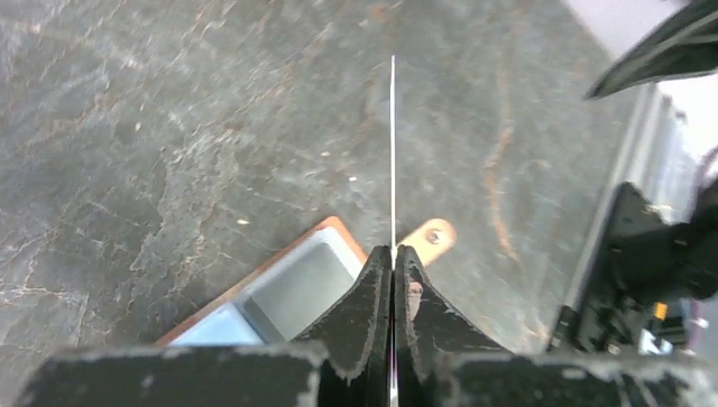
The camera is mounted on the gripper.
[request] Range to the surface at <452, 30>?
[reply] About 42.5 centimeters
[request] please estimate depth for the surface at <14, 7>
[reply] About 26.0 centimeters
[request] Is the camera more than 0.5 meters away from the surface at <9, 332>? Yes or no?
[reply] No
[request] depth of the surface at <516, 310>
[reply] About 35.4 centimeters
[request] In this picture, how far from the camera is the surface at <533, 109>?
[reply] About 44.5 centimeters
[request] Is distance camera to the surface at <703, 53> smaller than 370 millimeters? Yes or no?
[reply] Yes
